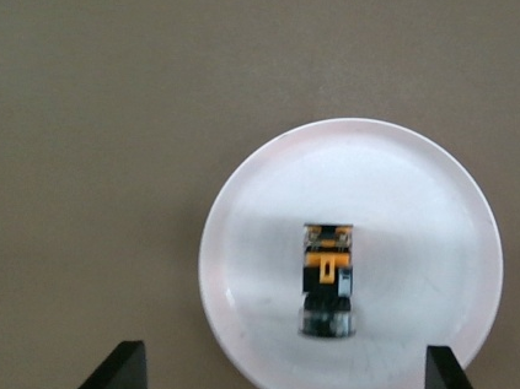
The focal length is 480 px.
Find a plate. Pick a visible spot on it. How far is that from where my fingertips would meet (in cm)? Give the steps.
Where the fingertips would meet: at (290, 356), depth ≈ 16.4 cm
Plate: at (417, 205), depth ≈ 29.4 cm
Forward = object depth - fingertip depth = 29.4 - 16.4 = 13.0 cm
Right of the fingertips ≈ 7.0 cm
Down from the fingertips ≈ -4.6 cm
Straight-line distance = sqrt(forward^2 + right^2 + down^2) = sqrt(13.0^2 + 7.0^2 + (-4.6)^2) = 15.5 cm
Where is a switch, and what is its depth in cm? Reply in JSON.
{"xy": [328, 281], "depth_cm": 27.7}
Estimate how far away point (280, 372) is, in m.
0.302
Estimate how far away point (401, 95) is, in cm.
30.2
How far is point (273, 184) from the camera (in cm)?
29.8
